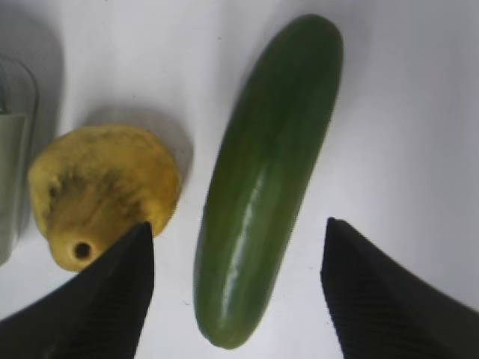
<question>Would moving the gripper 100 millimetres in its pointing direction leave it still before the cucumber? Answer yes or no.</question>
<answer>No.</answer>
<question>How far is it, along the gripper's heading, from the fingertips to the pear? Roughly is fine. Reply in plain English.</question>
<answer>44 millimetres ahead.</answer>
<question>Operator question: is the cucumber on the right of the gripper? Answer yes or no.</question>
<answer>Yes.</answer>
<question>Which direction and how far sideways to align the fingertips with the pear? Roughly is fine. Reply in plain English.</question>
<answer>I'd say 57 millimetres left.</answer>
